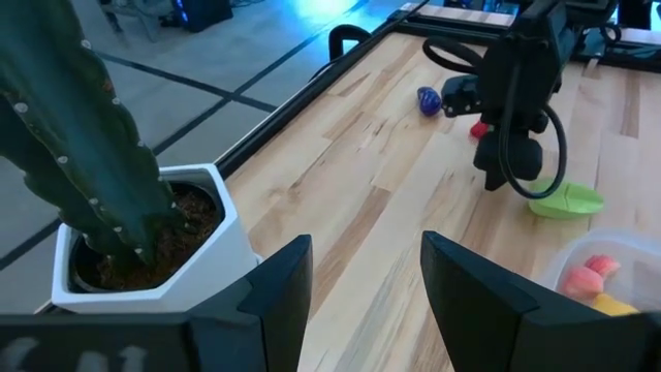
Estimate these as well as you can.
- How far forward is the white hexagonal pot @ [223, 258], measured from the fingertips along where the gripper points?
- 130 mm
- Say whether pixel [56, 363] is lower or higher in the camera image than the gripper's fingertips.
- lower
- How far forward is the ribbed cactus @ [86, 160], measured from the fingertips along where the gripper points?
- 79 mm
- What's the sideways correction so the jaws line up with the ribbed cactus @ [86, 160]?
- 147 mm to the left
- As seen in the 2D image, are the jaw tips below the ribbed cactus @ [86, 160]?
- yes
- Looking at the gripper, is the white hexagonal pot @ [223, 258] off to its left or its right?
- left
